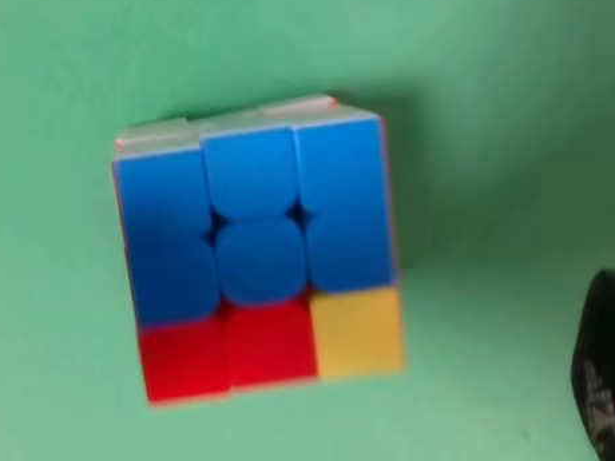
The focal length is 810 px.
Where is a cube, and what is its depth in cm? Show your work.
Location: (256, 245)
Opposite edges: (129, 263), (392, 228)
Size in the image = sqrt((392 - 129)^2 + (263 - 228)^2) = 265 px
Actual size: about 5.7 cm
Depth = focal length * actual size / size in the image = 810 * 5.7 / 265 = 17.4 cm
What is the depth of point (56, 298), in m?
0.234
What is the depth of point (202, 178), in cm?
17.3
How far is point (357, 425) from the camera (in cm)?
24.0
